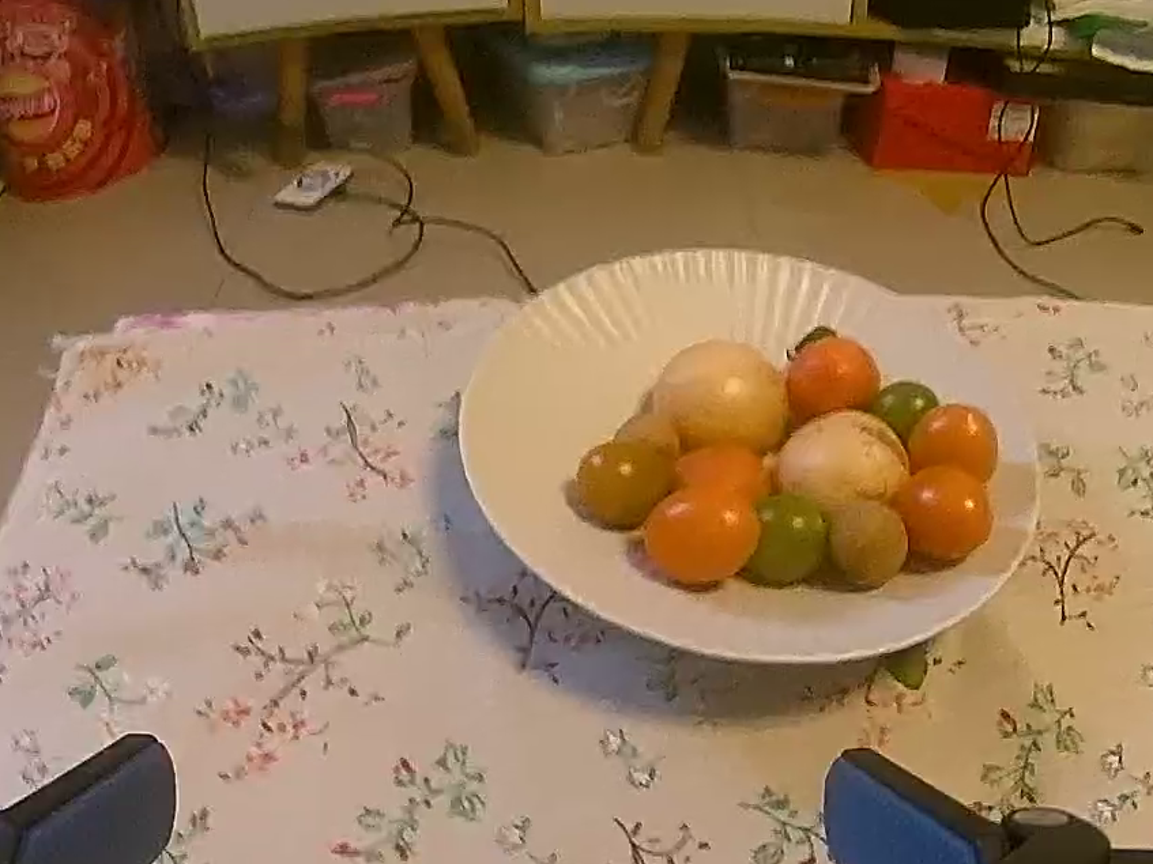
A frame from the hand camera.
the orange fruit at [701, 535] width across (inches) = 1.4
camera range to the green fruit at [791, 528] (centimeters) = 31.8
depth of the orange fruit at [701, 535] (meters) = 0.308
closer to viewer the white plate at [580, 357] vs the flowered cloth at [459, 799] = flowered cloth
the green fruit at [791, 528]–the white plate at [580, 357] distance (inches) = 4.7
